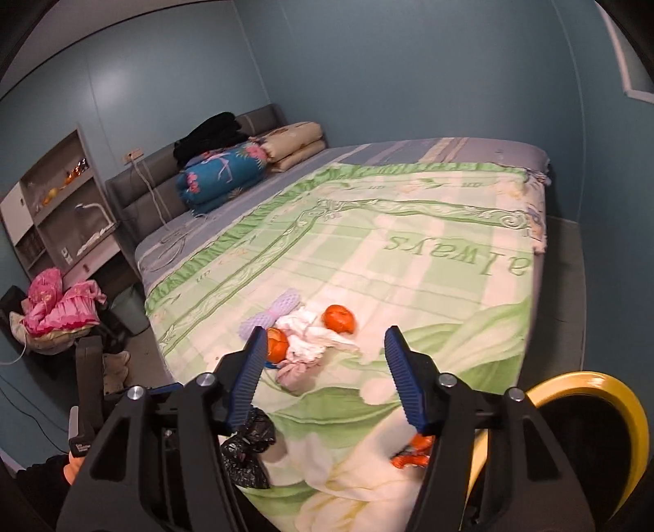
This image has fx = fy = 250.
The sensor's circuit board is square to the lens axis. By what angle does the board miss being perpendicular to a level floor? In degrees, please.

33°

